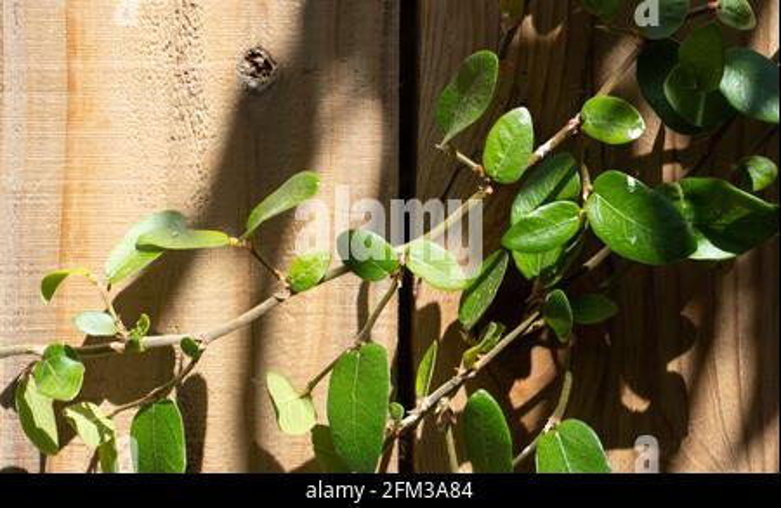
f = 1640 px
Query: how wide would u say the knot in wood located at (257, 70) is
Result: ~1.4 cm
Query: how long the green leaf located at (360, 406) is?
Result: ~3.9 cm
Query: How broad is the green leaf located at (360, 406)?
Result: ~1.8 cm
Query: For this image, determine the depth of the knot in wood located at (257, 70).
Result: ~54.9 cm
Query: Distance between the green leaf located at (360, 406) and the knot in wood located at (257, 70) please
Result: ~12.0 cm
